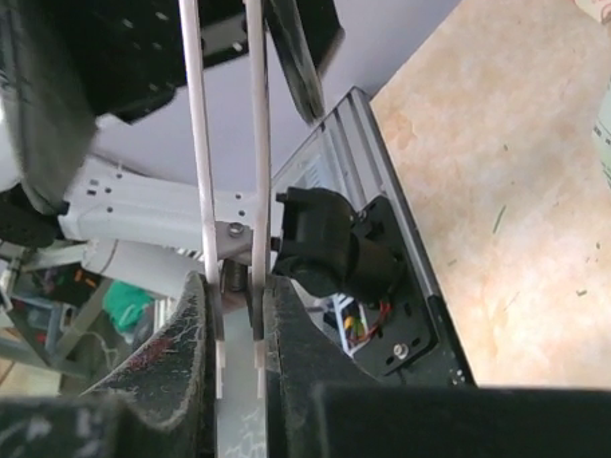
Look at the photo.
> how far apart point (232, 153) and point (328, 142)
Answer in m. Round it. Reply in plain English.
The straight-line distance between point (232, 153) and point (328, 142) is 0.15 meters.
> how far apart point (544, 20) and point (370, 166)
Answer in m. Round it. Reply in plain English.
The straight-line distance between point (544, 20) and point (370, 166) is 0.25 meters.
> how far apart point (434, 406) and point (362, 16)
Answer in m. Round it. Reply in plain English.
The straight-line distance between point (434, 406) and point (362, 16) is 0.76 meters.
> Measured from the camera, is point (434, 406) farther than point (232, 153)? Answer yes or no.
No
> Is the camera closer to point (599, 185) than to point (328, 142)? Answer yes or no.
Yes
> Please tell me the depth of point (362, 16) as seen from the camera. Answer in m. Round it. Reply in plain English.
In this image, the depth of point (362, 16) is roughly 0.74 meters.
